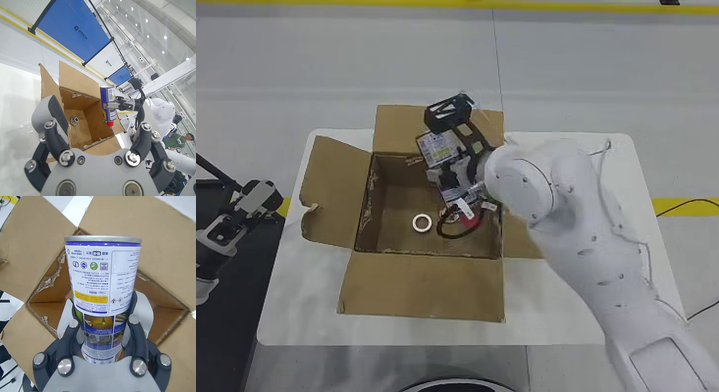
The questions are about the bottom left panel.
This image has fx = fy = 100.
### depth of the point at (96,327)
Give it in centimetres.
about 9.4 cm

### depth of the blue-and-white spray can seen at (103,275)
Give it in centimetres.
about 7.1 cm

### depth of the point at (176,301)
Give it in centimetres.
about 18.5 cm

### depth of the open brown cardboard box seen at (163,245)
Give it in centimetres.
about 17.6 cm

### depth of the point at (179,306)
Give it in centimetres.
about 19.0 cm

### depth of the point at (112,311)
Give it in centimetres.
about 8.6 cm

